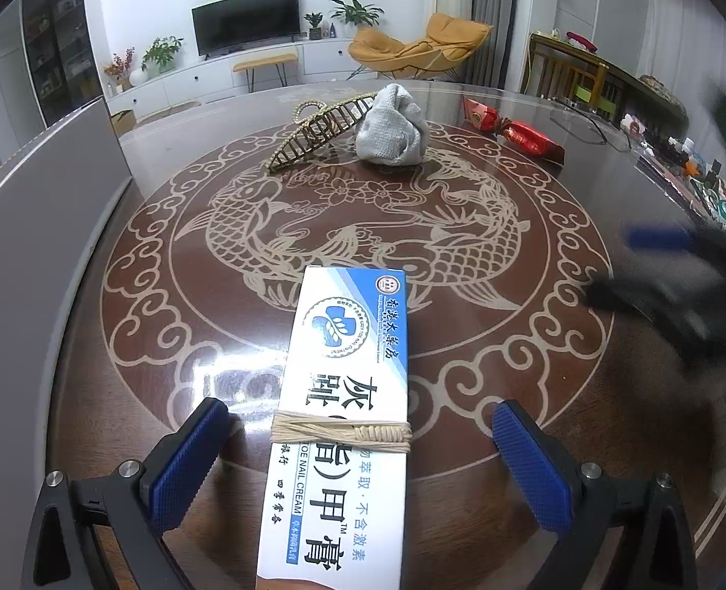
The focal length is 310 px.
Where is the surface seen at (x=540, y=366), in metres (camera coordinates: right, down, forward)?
(0.082, 0.032, 0.125)

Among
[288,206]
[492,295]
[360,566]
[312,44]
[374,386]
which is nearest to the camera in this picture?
[360,566]

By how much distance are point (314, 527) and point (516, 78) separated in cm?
272.9

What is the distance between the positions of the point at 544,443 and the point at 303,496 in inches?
2.83

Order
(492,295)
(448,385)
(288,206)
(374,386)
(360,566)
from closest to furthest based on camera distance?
1. (360,566)
2. (374,386)
3. (448,385)
4. (492,295)
5. (288,206)

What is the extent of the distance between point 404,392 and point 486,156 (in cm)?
24.6

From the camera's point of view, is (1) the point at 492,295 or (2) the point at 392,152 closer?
(1) the point at 492,295

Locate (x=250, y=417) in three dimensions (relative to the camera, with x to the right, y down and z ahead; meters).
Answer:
(-0.044, 0.048, 0.110)

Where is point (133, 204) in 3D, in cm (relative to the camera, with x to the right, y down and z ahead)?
(-20.0, -8.2, 21.2)

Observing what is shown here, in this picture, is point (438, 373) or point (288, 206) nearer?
point (438, 373)

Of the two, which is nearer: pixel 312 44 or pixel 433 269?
pixel 433 269

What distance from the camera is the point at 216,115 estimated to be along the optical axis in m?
0.34

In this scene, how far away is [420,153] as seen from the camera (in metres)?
0.22

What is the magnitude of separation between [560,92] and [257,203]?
7.718 ft

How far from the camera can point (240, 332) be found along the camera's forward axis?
134 mm

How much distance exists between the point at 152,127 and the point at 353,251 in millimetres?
444

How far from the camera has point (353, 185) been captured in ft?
0.69

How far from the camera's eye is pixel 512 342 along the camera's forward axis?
133 millimetres

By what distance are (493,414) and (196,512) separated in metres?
0.12

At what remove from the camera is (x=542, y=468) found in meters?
0.07

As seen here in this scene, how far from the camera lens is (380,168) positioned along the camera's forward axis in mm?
227

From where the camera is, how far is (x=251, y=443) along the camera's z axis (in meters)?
0.10

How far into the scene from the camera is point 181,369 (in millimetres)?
122
